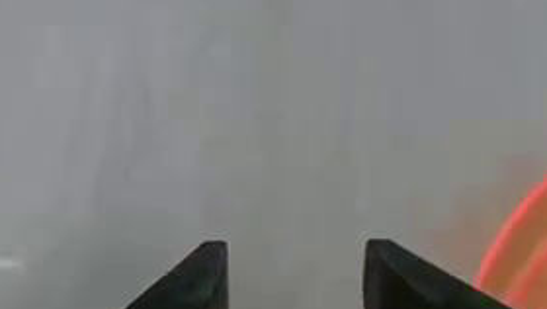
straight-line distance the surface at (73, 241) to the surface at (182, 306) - 7.5 cm.
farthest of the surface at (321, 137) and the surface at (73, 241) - The surface at (321, 137).
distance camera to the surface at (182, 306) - 7.7 cm.
